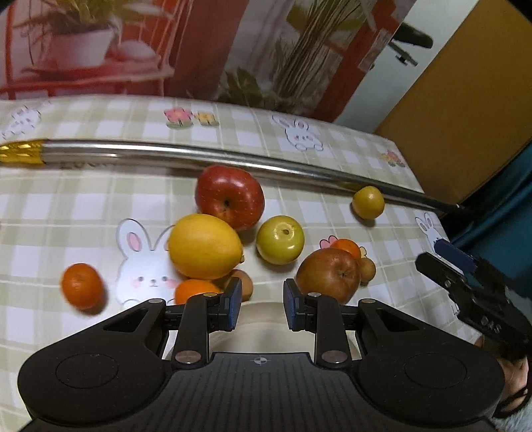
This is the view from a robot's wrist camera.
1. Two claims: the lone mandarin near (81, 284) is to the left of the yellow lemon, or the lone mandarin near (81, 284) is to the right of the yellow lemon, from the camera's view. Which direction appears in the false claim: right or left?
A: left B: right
B
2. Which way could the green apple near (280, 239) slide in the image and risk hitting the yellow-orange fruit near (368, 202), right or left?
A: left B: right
B
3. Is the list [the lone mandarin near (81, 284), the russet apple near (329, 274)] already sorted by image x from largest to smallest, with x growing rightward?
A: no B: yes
A
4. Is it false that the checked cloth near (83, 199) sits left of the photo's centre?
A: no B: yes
A
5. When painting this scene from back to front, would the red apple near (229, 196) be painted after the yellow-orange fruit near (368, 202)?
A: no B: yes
B
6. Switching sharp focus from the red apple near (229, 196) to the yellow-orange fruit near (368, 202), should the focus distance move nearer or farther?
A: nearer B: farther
B
